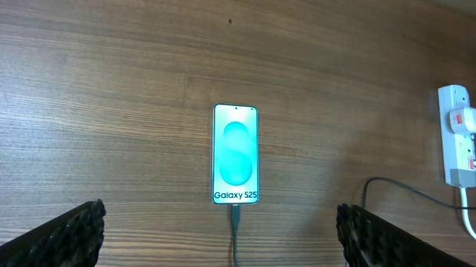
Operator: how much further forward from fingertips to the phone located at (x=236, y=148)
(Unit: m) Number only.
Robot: 0.256
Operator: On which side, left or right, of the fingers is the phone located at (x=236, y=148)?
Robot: right
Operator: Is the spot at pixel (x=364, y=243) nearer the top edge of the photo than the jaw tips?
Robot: no
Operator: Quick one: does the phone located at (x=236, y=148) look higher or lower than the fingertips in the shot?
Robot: higher
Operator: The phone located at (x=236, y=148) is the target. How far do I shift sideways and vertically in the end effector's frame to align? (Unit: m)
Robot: right: 0.016, down: 0.125
